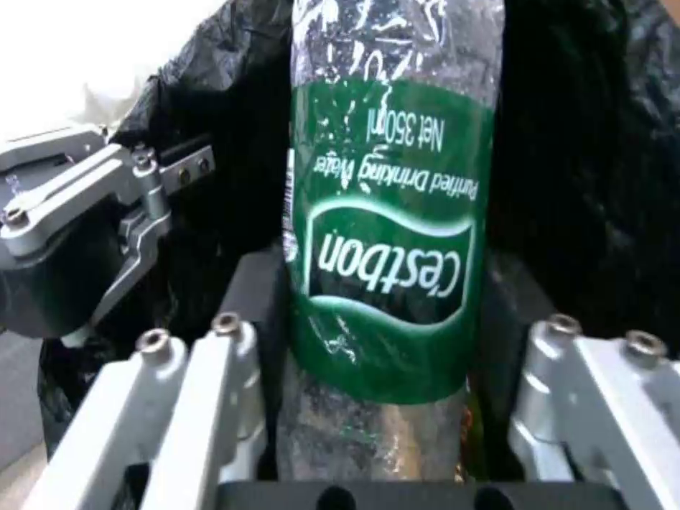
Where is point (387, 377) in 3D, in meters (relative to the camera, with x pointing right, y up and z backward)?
(0.012, -0.023, -0.089)

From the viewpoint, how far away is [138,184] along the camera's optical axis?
0.152 m

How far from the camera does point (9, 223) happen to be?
11.4cm

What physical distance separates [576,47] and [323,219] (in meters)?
0.112

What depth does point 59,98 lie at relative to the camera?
0.480 meters

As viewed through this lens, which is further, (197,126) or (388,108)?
(197,126)

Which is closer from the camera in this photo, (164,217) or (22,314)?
(22,314)

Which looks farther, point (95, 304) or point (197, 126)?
point (197, 126)

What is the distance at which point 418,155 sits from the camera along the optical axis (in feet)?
0.266

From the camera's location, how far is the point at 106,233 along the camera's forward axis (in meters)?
0.145

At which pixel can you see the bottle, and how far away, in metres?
(386, 232), 0.082 metres

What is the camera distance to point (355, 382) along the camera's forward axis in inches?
3.52

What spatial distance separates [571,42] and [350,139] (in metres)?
0.102

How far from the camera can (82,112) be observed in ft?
1.631

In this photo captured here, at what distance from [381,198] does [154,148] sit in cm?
13.7

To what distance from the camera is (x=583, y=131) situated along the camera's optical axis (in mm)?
136

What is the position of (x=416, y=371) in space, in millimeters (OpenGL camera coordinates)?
(20, -22, -90)
